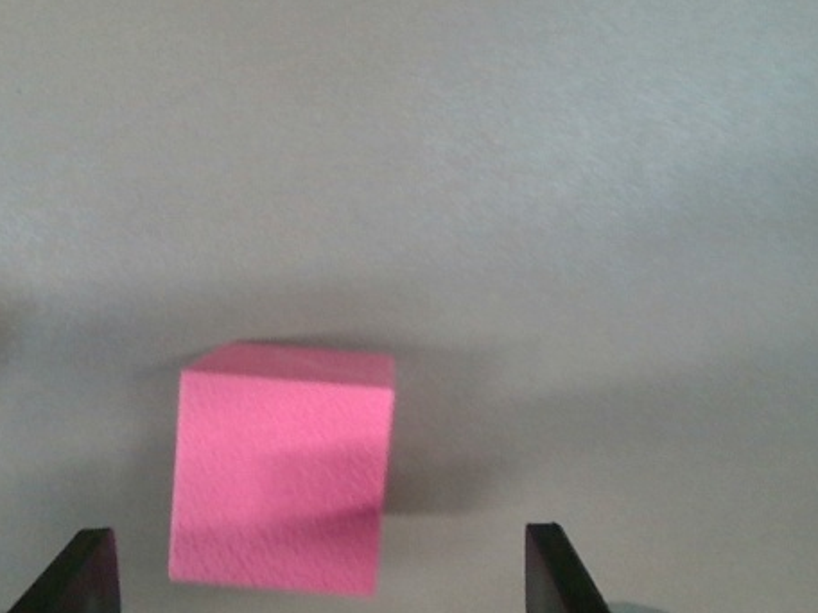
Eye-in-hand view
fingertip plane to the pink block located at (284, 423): 1.1 in.
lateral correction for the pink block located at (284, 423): Left.
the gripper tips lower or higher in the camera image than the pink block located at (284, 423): Lower.
